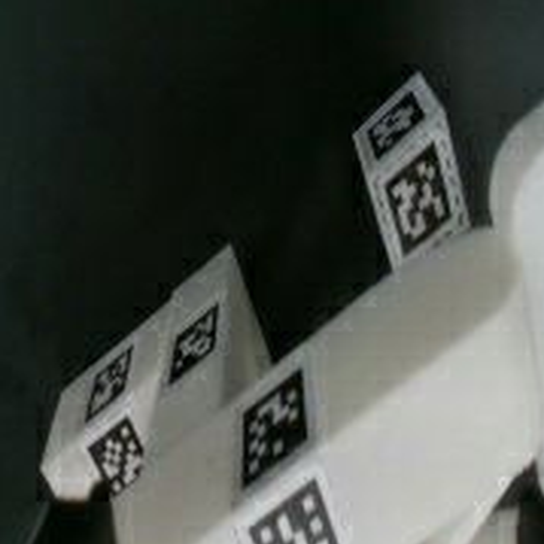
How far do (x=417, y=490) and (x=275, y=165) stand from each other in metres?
0.107

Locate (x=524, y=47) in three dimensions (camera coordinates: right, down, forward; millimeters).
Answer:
(104, -52, 196)

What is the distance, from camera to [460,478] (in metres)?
0.122

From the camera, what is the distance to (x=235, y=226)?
21.2 centimetres

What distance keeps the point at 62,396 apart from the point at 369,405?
0.164 m

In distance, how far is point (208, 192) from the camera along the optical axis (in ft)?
0.681

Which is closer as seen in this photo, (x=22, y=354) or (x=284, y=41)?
(x=284, y=41)

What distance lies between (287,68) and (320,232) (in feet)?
0.144

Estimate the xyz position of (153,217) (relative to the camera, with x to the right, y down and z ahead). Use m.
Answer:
(-0.051, -0.013, 0.210)

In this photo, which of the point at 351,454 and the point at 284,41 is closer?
the point at 351,454

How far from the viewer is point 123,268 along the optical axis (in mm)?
216

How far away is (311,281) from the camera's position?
0.721 ft

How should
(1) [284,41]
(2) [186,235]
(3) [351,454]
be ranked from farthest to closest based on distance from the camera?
(2) [186,235] → (1) [284,41] → (3) [351,454]

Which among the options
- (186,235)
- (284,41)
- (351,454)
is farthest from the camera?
(186,235)

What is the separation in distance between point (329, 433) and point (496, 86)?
130 mm

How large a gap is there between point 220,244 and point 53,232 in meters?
0.071

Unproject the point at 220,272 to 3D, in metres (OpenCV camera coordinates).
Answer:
(-0.022, 0.000, 0.205)

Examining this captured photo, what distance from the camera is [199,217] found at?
8.28 inches

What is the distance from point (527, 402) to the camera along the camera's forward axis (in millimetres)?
118

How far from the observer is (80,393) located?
21.9cm

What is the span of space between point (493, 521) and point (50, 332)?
188mm

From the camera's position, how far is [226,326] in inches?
7.14
